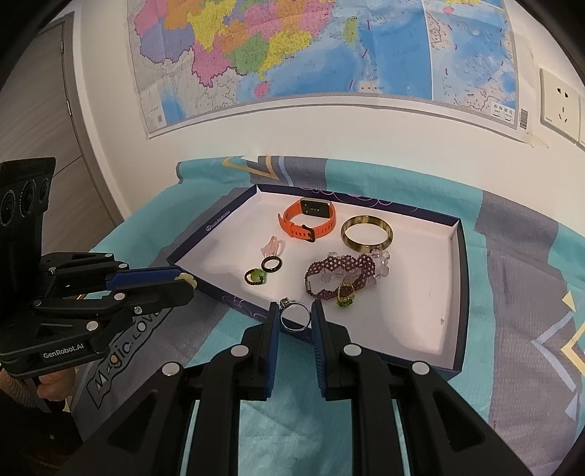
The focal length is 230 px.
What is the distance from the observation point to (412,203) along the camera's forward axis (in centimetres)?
29.5

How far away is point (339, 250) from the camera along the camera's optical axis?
0.799ft

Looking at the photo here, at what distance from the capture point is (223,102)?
1.196 ft

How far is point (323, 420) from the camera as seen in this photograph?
124 mm

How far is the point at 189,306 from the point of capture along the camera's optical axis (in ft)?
0.709

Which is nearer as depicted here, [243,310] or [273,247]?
[243,310]

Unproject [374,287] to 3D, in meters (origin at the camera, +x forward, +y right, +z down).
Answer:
(0.201, 0.076, 0.032)

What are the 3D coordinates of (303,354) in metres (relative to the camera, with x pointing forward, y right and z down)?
(0.166, 0.008, 0.080)

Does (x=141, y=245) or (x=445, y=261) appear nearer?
(x=445, y=261)

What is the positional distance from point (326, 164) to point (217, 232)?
20.0 cm

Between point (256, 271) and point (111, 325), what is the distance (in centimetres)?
15.6

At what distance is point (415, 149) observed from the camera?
0.871 ft

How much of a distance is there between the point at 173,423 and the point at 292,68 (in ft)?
1.342

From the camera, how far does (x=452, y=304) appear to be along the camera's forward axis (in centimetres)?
16.7

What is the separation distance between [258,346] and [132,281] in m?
0.105

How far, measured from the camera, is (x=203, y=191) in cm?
44.1

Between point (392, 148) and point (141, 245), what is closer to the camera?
point (392, 148)
